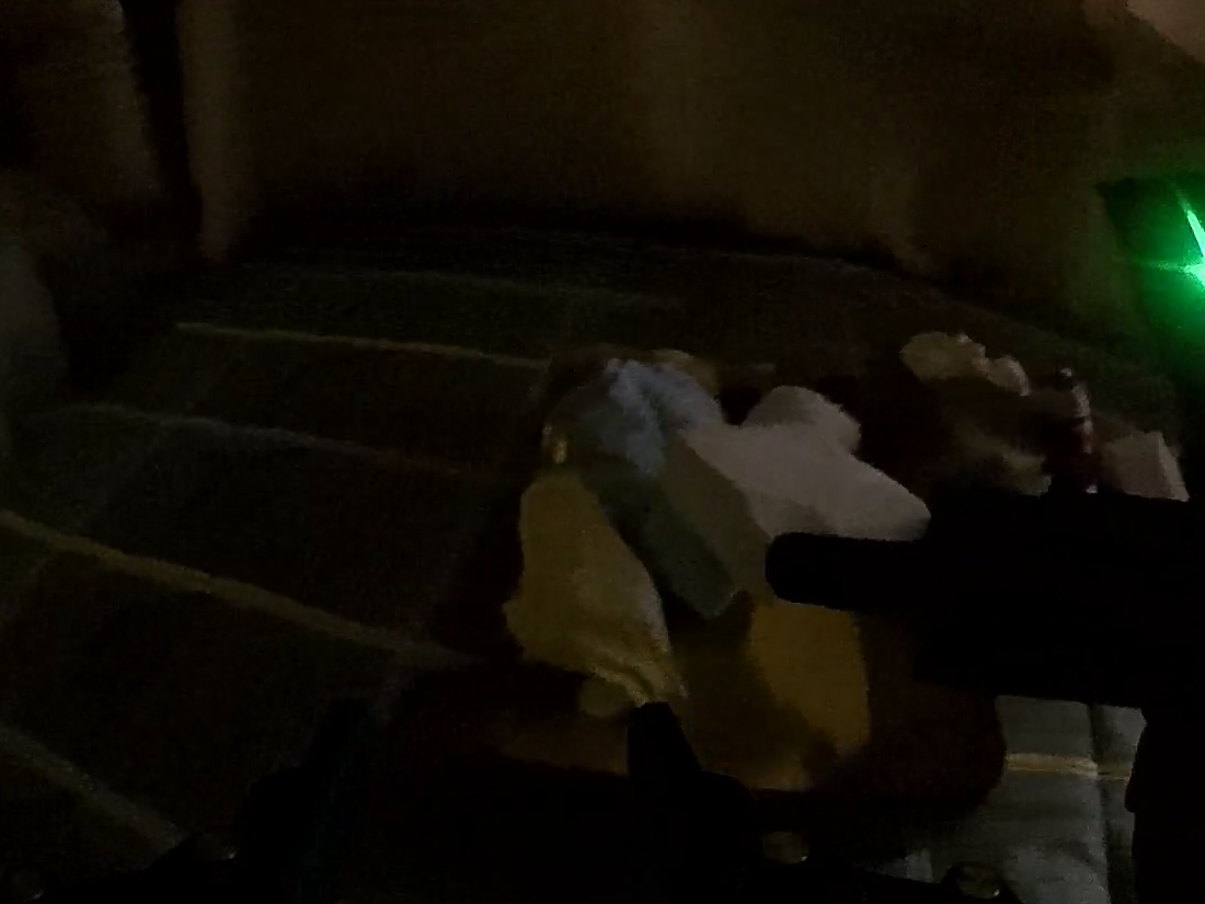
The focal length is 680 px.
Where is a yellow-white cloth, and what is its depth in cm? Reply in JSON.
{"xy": [599, 613], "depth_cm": 21.7}
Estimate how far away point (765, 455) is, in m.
0.211
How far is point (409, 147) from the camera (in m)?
0.532
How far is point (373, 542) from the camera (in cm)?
31.8
